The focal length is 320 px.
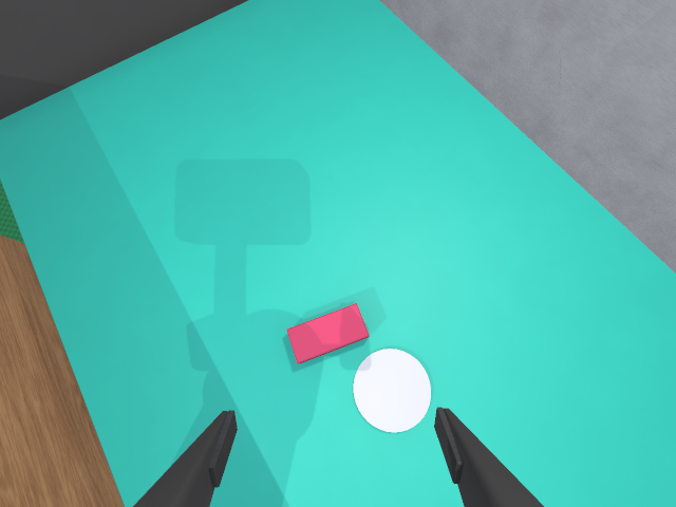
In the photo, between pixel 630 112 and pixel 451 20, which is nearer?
pixel 630 112

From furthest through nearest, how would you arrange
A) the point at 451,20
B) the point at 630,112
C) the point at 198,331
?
the point at 451,20 > the point at 630,112 > the point at 198,331

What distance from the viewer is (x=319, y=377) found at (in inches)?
15.56

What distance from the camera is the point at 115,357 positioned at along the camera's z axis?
41.0 cm

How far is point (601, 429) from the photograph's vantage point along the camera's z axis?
36.8cm

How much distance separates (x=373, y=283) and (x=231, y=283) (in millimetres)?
190

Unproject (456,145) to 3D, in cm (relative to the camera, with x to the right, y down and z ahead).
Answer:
(18.2, -16.6, 49.7)

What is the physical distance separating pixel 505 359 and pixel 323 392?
0.736 feet

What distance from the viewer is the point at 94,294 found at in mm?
438

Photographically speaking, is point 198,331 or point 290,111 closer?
point 198,331

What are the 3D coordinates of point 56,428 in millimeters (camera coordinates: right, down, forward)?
(-494, 307, 569)

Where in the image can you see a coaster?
(392,390)

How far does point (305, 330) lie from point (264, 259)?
0.119 m

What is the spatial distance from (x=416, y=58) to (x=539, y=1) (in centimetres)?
18.8

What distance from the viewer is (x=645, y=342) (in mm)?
397

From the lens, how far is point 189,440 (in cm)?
37.7

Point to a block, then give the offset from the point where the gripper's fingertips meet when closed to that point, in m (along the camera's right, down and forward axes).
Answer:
(327, 333), offset (-0.011, 0.037, 0.271)

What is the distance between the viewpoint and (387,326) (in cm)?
41.2

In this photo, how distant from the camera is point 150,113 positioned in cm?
53.5
